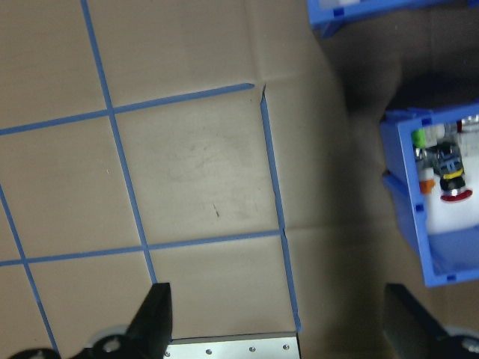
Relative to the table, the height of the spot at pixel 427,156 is 2.1 inches.
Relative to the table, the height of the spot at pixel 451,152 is 2.2 inches.
